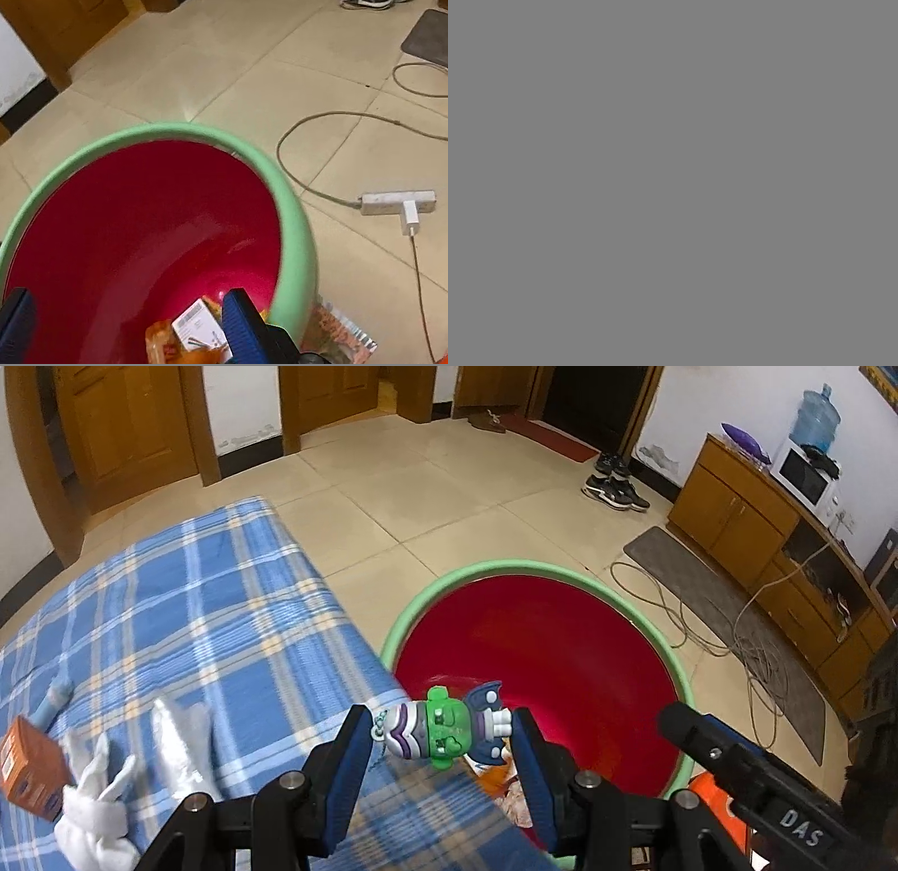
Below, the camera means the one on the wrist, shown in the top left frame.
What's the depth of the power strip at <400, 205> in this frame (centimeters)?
Estimated at 70.0 centimeters.
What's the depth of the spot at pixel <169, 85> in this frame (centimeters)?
Estimated at 138.0 centimeters.
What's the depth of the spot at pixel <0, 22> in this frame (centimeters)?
Estimated at 131.6 centimeters.
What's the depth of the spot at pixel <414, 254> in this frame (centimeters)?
Estimated at 65.5 centimeters.
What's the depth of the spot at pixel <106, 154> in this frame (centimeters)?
Estimated at 27.0 centimeters.
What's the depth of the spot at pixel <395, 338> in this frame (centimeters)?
Estimated at 55.8 centimeters.
